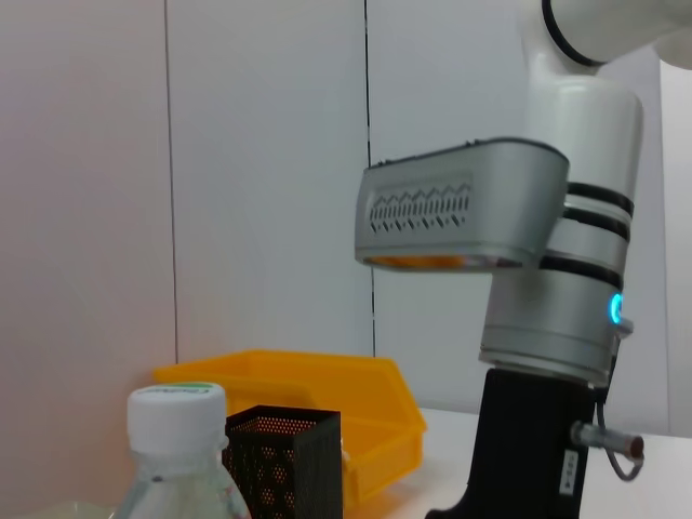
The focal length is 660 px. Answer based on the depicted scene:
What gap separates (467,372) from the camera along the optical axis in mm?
949

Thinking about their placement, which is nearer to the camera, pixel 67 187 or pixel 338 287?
pixel 67 187

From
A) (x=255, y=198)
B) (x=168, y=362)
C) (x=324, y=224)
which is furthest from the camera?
(x=324, y=224)

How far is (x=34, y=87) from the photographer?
21.71 inches

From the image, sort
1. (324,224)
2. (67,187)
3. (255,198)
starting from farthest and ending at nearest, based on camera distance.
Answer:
1. (324,224)
2. (255,198)
3. (67,187)

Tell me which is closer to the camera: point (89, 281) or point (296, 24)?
point (89, 281)

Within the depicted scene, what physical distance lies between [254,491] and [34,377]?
0.773ft

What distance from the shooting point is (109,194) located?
61.3cm

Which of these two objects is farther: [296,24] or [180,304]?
[296,24]

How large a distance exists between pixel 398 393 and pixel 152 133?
0.35 meters

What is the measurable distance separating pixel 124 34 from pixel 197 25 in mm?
103

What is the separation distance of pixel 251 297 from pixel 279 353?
3.62 inches

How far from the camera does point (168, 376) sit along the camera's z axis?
0.62 meters

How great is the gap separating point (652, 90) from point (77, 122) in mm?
680

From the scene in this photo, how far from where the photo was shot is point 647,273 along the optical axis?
2.747ft

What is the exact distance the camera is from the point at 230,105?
0.75m

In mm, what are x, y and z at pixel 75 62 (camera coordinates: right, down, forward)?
(-231, -177, 584)

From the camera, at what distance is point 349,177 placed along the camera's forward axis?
96.9cm

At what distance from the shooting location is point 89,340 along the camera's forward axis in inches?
23.33

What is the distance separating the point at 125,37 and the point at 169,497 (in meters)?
0.53

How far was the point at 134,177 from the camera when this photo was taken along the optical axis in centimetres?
63.8

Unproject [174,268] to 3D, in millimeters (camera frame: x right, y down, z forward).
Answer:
(-169, 6, 678)

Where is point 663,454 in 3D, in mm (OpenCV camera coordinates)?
(355, 210, 728)
